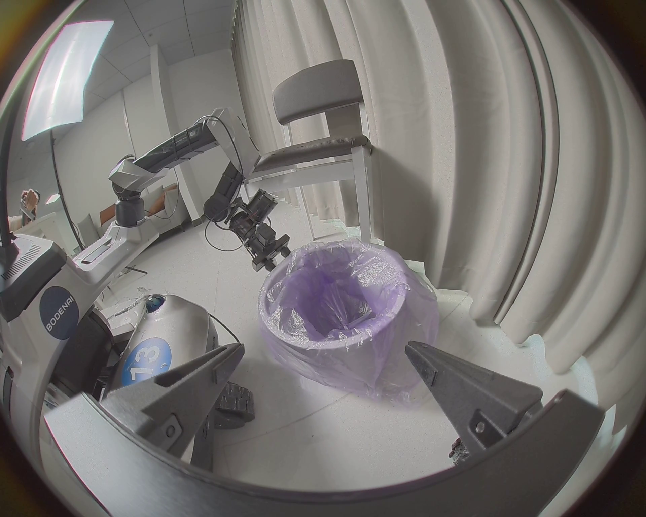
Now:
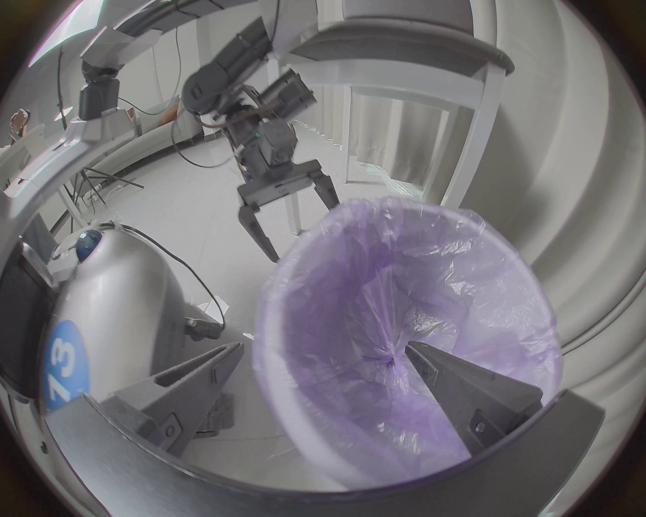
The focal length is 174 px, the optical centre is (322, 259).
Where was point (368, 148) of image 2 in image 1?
[325, 208]
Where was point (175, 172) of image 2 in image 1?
[176, 253]
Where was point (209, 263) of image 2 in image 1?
[223, 319]
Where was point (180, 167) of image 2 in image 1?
[179, 249]
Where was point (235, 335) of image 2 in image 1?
[251, 360]
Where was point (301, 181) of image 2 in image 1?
[273, 251]
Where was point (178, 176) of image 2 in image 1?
[178, 260]
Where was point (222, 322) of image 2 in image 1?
hidden
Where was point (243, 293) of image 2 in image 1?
[252, 332]
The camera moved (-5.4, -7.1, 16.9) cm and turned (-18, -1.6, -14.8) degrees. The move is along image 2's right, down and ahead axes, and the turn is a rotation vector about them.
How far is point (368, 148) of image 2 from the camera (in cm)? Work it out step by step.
In image 1: (325, 208)
Lens distortion: too large to triangulate
Estimated depth ≈ 74.5 cm
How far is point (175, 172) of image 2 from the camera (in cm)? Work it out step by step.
In image 1: (176, 253)
Lens distortion: too large to triangulate
Estimated depth ≈ 101.6 cm
